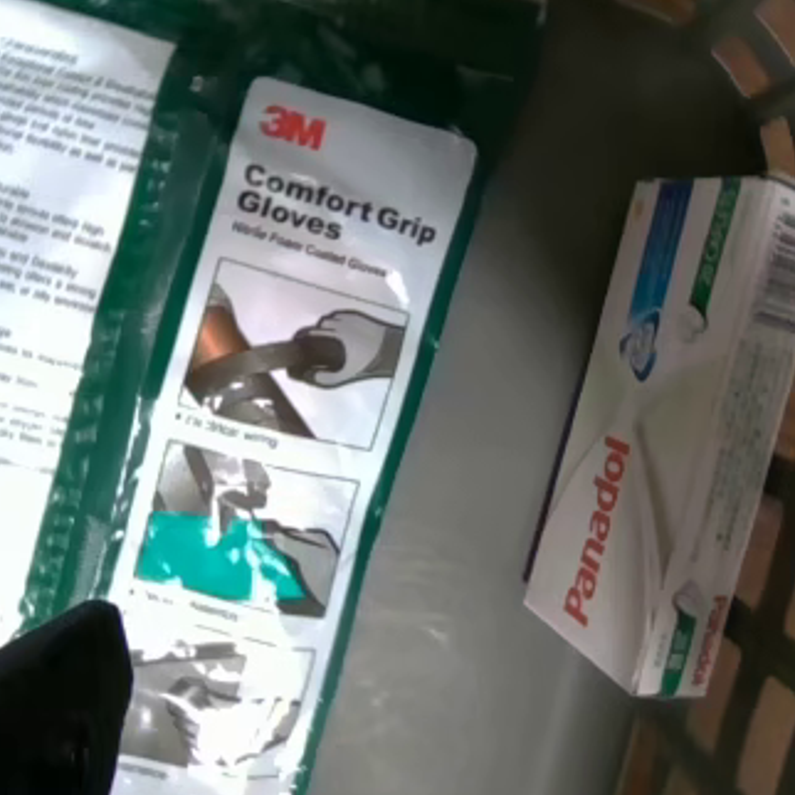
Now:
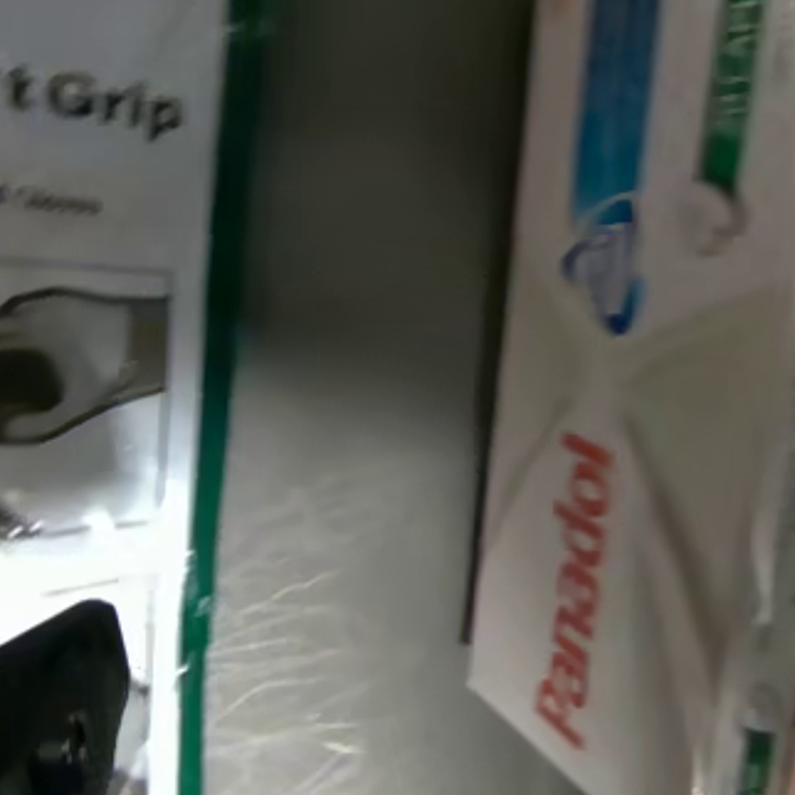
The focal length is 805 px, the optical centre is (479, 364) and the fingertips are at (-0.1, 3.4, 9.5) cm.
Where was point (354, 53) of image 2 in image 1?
[525, 218]
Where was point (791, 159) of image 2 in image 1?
[731, 298]
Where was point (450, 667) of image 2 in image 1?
[514, 594]
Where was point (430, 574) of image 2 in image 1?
[513, 533]
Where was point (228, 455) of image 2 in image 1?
[414, 423]
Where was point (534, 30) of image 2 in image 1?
[626, 221]
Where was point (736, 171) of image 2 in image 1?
[707, 302]
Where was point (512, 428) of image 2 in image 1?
[578, 437]
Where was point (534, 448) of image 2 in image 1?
[588, 447]
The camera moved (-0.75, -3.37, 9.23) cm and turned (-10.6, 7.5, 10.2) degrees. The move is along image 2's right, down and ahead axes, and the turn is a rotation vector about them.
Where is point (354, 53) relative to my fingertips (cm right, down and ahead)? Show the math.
Match in image 1: (525, 218)
Lens distortion: small, but the point shifts too little to triangulate reliably
Depth ≈ 11.6 cm
Right of the camera = (x - centre x) × depth / focal length = (354 - 479) × 11.6 / 805 = -1.8 cm
Down from the camera = (y - centre y) × depth / focal length = (53 - 364) × 11.6 / 805 = -4.5 cm
Offset = (right, down, depth) - fingertips = (-1.8, -4.5, 11.6) - (-0.1, 3.4, 9.5) = (-1.7, -7.9, 2.1) cm
Between the fingers? no
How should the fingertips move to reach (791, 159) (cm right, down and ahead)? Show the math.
Match in image 1: (731, 298)
Lens distortion: small
With the camera's turn undone = (731, 298) rotated by (10.6, -7.5, -10.2) degrees = (598, 114)
Disparity in x = 598 - 791 = -193 px
Pixels from centre = 598 - 479 = 119 px
Depth = (focal length × move right - pixels from centre × move ahead) / disparity = (805 × (-0.75) - 119 × 9.23) / (-193) = (-603.75 - 1098.37) / (-193) = -1702.12 / (-193) = 8.8 cm
Right of the camera = (x - centre x) × depth / focal length = (791 - 479) × 8.8 / 805 = 3.4 cm
Down from the camera = (y - centre y) × depth / focal length = (159 - 364) × 8.8 / 805 = -2.2 cm
Offset = (right, down, depth) - fingertips = (3.4, -2.2, 8.8) - (-0.1, 3.4, 9.5) = (3.5, -5.6, -0.7) cm
Between the fingers? no
